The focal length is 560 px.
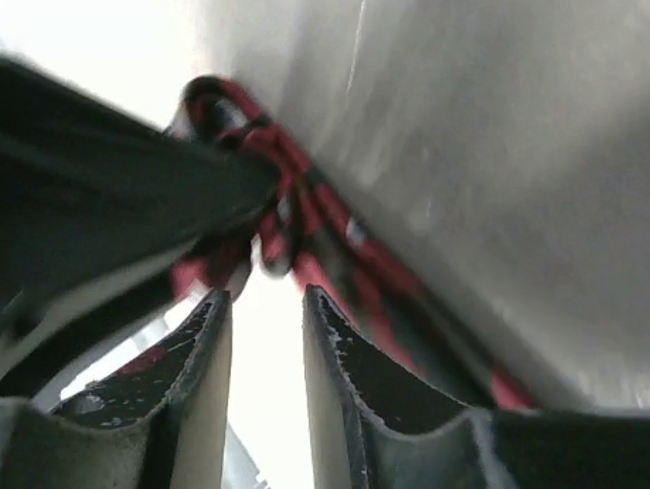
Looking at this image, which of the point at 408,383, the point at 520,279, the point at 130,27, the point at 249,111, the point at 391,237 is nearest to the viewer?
the point at 408,383

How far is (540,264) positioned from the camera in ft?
0.354

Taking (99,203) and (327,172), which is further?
(327,172)

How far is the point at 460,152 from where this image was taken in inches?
4.37

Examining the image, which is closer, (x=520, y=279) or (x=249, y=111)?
(x=520, y=279)

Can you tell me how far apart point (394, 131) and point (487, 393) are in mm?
63

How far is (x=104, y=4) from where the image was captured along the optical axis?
0.226 meters

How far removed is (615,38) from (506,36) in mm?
18

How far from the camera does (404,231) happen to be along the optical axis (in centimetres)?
13.5

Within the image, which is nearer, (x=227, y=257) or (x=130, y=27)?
(x=227, y=257)

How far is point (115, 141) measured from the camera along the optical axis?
0.441 ft

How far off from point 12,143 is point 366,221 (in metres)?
0.087

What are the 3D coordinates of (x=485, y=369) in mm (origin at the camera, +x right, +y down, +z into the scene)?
(36, 28, 129)

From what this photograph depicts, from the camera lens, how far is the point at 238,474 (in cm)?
35.9

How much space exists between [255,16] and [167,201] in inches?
2.19

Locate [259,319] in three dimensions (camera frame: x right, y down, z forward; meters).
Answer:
(-0.027, 0.031, 0.231)

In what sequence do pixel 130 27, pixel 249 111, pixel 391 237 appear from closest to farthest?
pixel 391 237 → pixel 249 111 → pixel 130 27

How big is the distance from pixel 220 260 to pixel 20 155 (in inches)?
2.31

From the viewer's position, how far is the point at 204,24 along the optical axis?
0.167 m

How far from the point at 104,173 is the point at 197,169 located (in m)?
0.023

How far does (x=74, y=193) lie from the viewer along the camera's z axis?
0.404 ft

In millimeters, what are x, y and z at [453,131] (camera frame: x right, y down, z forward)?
(25, -22, 110)

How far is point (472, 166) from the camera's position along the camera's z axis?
4.34 inches
